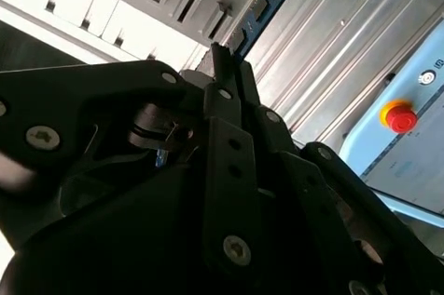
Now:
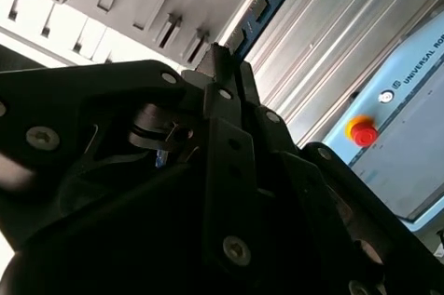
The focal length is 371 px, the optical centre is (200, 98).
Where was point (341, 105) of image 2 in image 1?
[374, 89]
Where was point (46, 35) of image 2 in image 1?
[51, 10]
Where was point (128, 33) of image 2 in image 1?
[142, 8]
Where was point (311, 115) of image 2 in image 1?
[339, 101]
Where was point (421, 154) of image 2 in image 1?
out of view
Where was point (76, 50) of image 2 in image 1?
[84, 27]
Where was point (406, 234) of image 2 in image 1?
on the gripper
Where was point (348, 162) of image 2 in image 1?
[380, 152]
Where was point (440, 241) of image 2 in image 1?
out of view
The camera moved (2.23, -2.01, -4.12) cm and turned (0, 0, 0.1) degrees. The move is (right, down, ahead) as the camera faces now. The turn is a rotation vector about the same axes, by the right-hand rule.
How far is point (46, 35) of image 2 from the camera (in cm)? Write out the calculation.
Match in image 1: (51, 10)
Lens distortion: small
Without the rotation = (51, 10) rotated by (0, 0, -0.1) degrees = (51, 10)
Shift in y = 10 - 35 = -25 px
Pixels from centre = 10 - 98 = -88 px
Depth = (focal length · move down - pixels from centre · move ahead) / shift = (371 · (-2.01) - (-88) · (-4.12)) / (-25) = (-745.71 - 362.56) / (-25) = -1108.27 / (-25) = 44.3 cm
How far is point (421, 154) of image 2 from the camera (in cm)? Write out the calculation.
Match in image 1: out of view, so can't triangulate
Estimated depth ≈ 47.9 cm
